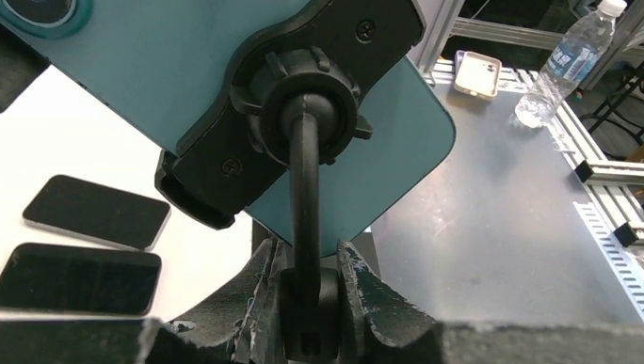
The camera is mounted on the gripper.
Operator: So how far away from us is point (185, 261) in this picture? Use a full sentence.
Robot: Point (185, 261) lies at roughly 446 millimetres from the camera.
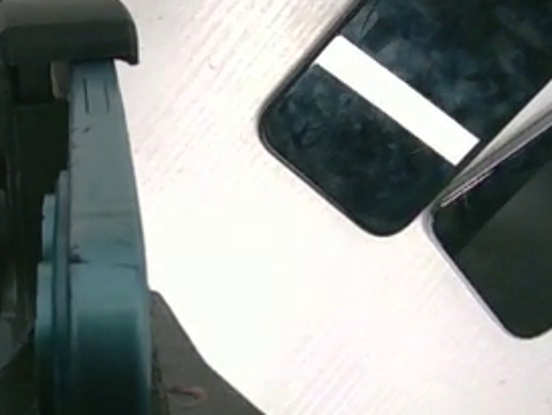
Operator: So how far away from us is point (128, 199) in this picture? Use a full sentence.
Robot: Point (128, 199) lies at roughly 100 millimetres from the camera.
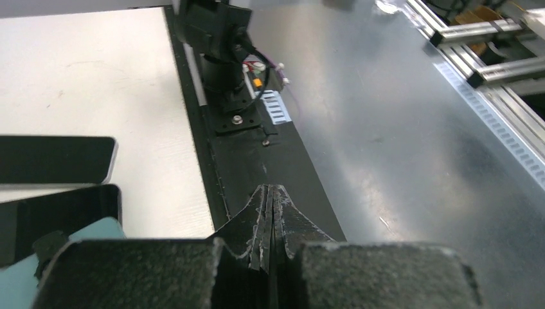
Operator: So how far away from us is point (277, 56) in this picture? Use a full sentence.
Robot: Point (277, 56) lies at roughly 501 millimetres from the camera.
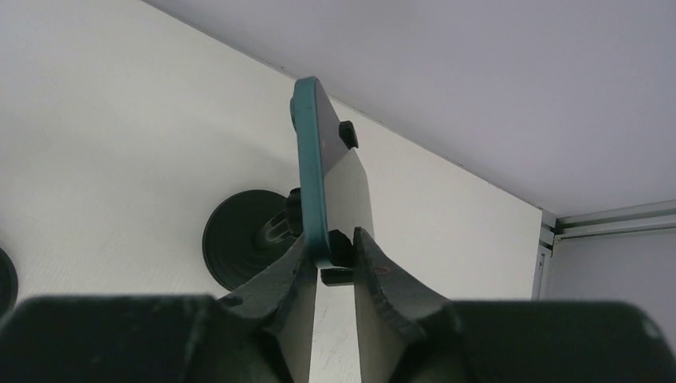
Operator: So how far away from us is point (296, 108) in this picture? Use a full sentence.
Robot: Point (296, 108) lies at roughly 131 millimetres from the camera.
